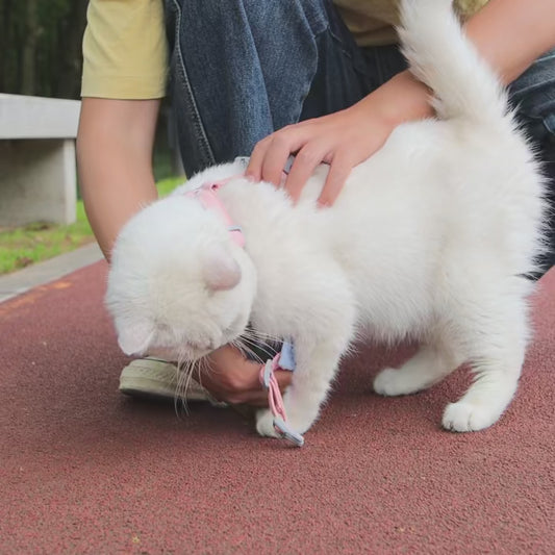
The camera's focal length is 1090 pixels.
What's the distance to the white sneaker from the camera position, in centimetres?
102.2 cm
